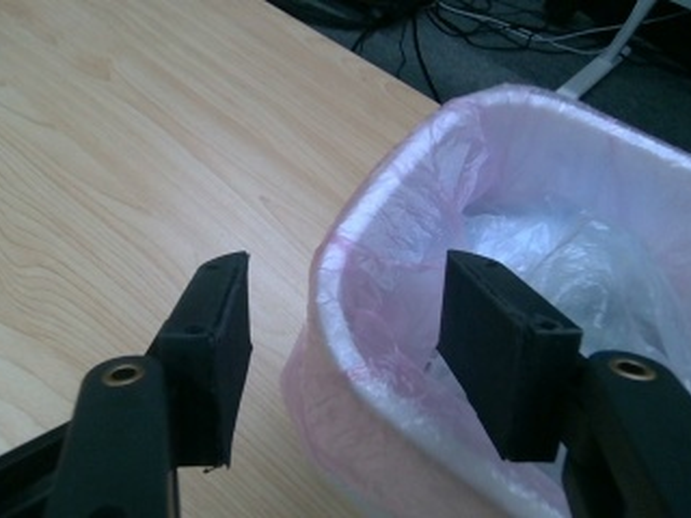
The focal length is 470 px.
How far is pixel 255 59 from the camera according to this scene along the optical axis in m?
0.403

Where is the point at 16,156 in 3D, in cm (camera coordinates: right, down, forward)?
(-22.7, -7.1, 30.5)

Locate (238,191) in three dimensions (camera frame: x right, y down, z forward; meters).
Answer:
(-0.074, -0.047, 0.319)

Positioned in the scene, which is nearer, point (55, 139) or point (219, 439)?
point (219, 439)

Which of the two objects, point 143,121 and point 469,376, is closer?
point 469,376

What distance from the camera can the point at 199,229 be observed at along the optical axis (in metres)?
0.296

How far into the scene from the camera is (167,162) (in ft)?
1.060

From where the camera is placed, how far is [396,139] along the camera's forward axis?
1.224 feet

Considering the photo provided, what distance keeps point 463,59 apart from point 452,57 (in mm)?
37

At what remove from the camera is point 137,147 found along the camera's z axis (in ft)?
1.070

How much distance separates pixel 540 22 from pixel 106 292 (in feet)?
6.586

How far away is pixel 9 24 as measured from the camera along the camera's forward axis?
38.0 centimetres

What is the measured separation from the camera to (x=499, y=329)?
81mm

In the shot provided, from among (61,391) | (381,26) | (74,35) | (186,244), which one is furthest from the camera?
(381,26)

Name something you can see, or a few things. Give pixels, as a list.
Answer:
- crumpled clear liner (566,260)

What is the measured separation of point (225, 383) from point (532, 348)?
48 millimetres

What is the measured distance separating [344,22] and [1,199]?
1551mm

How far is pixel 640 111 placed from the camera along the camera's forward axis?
1.608 m
